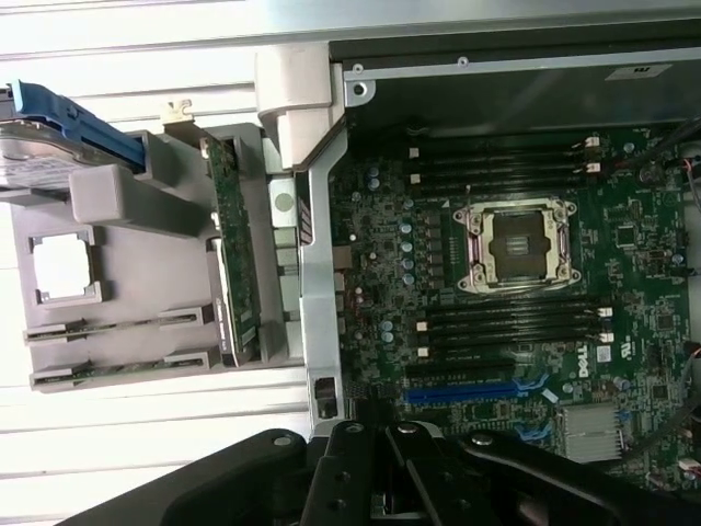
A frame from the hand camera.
How far from the motherboard at [493, 285] is the bare processor socket at [520, 247] (mm)?
roughly 38 mm
Is the gap between the camera and the bare processor socket at [520, 247] smaller than 190 mm?
no
How far away from the viewer does pixel [615, 138] sit (mm)?
roughly 354 mm
Estimate how far pixel [348, 186] lies from pixel [417, 368] in the physical scene. Answer in mm.
roughly 158 mm
How far into the scene is pixel [233, 263], counting from the camera (mm)?
roughly 301 mm
Need depth of the motherboard at [493, 285] from the camera. Answer in mm.
roughly 351 mm
How far is pixel [646, 356] from where the picture was taken (mm)?
roughly 357 mm
Is the gap between the camera and pixel [417, 368] smaller than 600 mm?
yes
